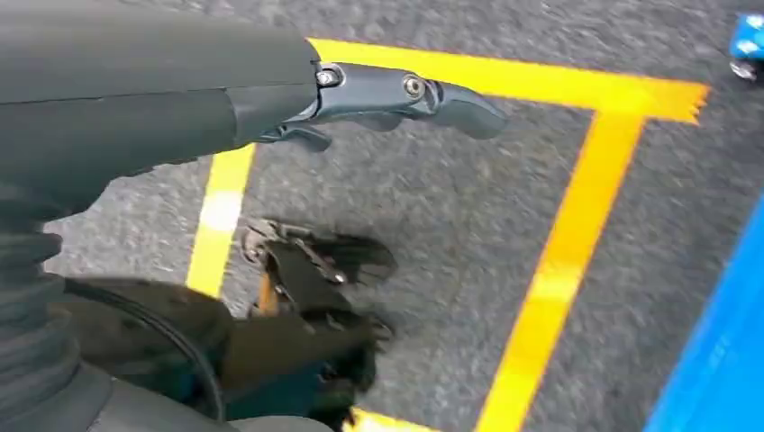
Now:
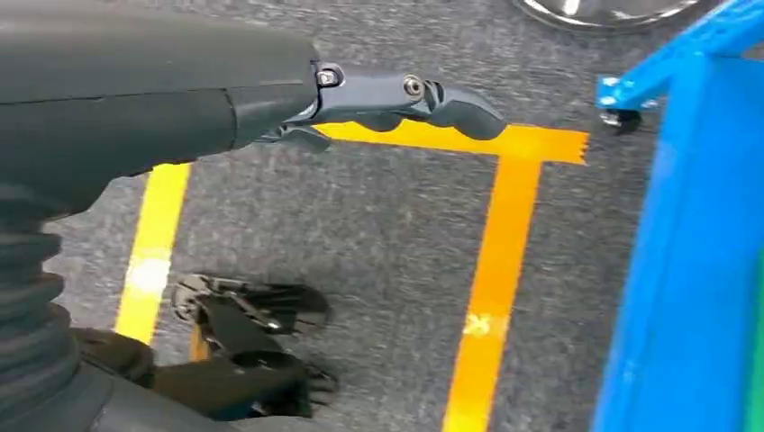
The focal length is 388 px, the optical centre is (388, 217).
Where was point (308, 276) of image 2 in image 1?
[375, 228]
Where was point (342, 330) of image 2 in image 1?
[405, 284]
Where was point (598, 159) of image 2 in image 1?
[714, 118]
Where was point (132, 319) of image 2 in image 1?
[205, 259]
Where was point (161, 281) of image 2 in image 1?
[232, 223]
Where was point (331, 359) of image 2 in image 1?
[390, 310]
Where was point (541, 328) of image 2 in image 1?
[614, 299]
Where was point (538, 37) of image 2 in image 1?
out of view
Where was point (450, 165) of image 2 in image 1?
[536, 118]
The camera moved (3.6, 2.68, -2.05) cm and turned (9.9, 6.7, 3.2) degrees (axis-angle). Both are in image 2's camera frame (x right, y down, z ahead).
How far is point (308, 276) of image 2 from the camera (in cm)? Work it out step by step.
Match in image 1: (375, 228)
Lens distortion: small
Corrected for the turn = (375, 228) rotated by (-9.9, -6.7, -3.2) degrees = (331, 299)
Parallax in x = 331 - 308 = 23 px
Pixels from centre = 331 - 388 = -57 px
Depth = (focal length * move right - pixels from centre * move ahead) / parallax = (388 * 3.6 - (-57) * (-2.05)) / 23 = (1396.8 - 116.85) / 23 = 1279.95 / 23 = 55.6 cm
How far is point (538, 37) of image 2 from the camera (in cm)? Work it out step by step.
Match in image 1: out of view, so can't triangulate
Depth ≈ 53.0 cm
